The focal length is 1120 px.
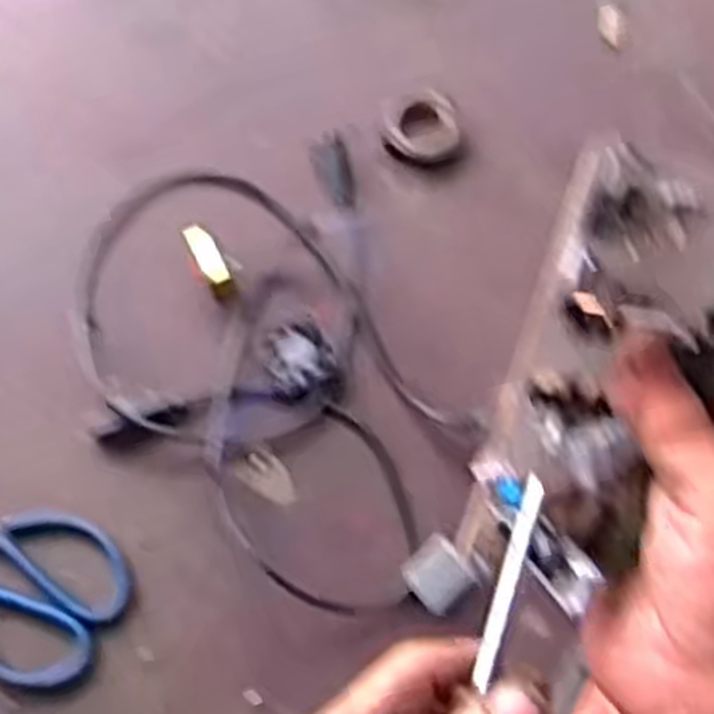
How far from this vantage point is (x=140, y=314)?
0.813m

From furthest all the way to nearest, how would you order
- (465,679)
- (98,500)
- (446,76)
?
(446,76)
(98,500)
(465,679)

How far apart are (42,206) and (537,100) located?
1.307ft

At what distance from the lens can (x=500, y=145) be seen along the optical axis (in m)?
0.880

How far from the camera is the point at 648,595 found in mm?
350

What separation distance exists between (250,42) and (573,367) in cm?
60.6

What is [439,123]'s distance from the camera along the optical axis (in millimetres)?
868

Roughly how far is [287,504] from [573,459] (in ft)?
1.464

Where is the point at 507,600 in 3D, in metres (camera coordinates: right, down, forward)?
(0.046, 0.076, 0.347)

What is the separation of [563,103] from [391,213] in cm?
17.1

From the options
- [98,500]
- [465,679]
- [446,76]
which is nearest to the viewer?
[465,679]

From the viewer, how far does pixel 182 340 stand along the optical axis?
0.806 metres

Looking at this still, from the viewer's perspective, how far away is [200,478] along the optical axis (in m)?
0.762

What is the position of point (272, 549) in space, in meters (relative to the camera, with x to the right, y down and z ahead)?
(-0.058, 0.131, 0.756)

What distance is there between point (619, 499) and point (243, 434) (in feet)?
1.425

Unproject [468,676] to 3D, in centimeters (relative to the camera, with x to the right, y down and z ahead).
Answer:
(3.4, 9.8, 34.2)

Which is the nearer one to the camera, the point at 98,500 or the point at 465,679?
the point at 465,679

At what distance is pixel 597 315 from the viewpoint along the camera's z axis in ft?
1.125

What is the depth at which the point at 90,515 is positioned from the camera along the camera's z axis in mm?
768

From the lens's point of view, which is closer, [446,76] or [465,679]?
[465,679]

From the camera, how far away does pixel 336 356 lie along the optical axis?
80.2cm

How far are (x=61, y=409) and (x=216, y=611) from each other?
18.5 centimetres
